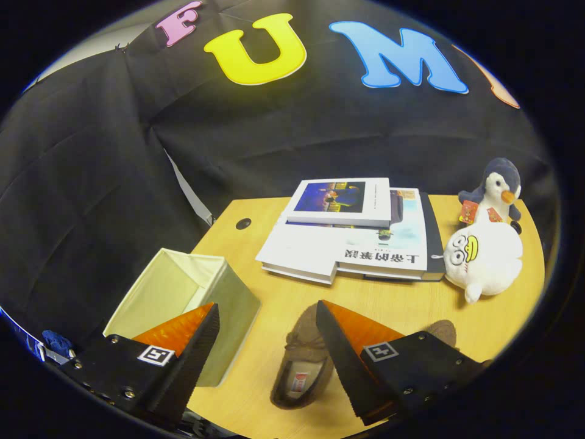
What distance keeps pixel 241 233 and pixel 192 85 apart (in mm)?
686

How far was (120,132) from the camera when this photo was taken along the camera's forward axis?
59.0cm

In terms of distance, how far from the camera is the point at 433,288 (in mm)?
302

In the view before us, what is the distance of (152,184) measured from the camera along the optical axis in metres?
0.785

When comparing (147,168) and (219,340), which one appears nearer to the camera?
(219,340)

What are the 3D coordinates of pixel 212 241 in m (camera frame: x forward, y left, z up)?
(0.646, 0.275, -0.085)

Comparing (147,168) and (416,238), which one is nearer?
(416,238)

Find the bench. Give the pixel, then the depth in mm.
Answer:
[359, 305], 333 mm

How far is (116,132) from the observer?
0.565m

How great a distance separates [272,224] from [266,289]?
0.862ft

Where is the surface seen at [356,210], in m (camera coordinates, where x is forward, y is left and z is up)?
(0.405, -0.135, 0.022)

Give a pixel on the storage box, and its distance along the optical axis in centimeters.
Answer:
[189, 292], 42.6 centimeters

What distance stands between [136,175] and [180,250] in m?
0.510

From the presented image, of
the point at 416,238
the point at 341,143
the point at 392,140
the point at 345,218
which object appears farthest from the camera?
the point at 341,143

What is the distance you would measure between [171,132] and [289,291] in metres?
0.896

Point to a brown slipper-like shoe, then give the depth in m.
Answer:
(301, 360), 0.218 m

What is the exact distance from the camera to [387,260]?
1.029 feet

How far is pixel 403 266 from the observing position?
0.292 m

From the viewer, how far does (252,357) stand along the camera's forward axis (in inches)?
11.19

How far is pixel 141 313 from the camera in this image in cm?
28.4
